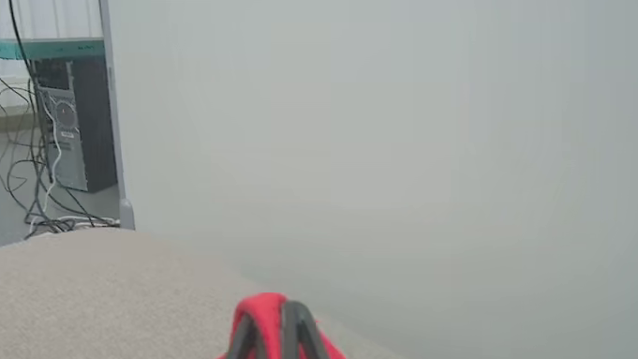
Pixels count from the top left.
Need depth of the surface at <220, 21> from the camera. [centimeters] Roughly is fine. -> 76
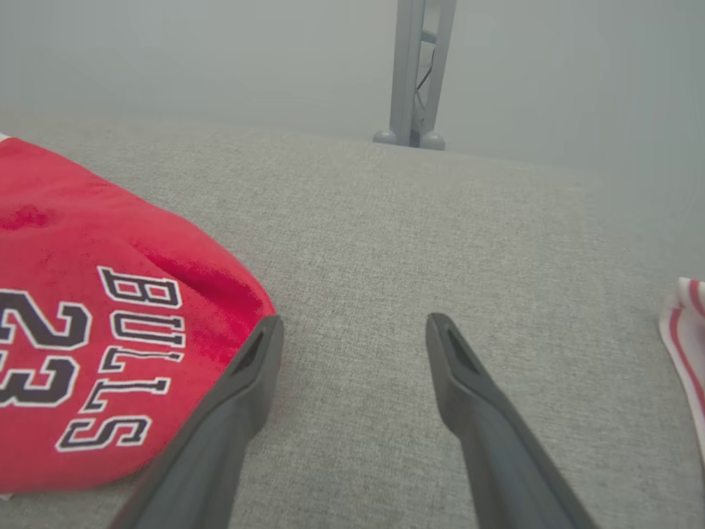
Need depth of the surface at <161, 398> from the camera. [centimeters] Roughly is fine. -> 10
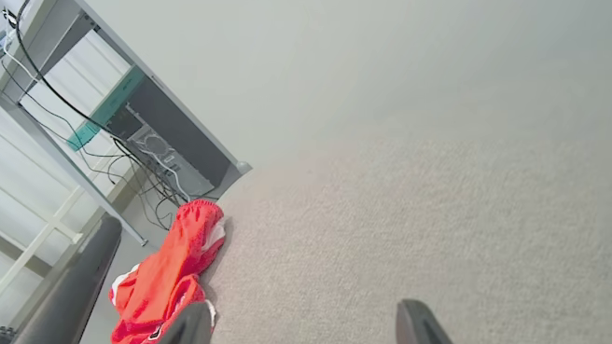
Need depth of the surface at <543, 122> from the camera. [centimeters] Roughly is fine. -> 33
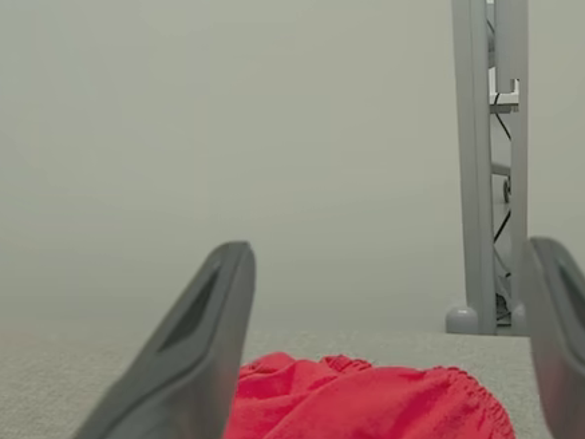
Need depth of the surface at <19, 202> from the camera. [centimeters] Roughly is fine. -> 88
